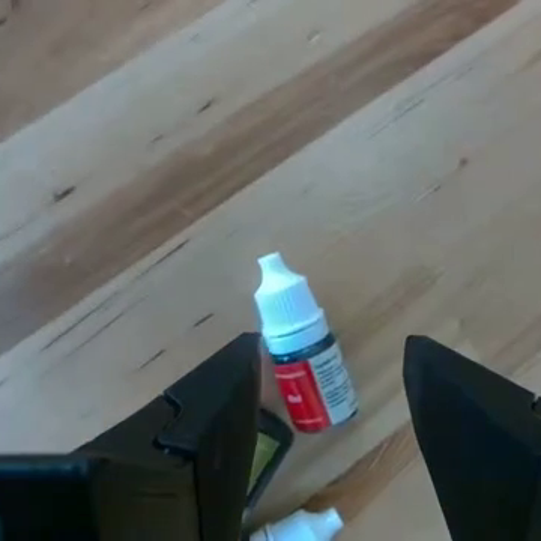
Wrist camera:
Tell me how far into the scene the red label sits, measured from the camera. I need it in cm. Format: JSON
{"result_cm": 12.6}
How long is the red label in actual size? I need it in cm. Format: JSON
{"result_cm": 1.9}
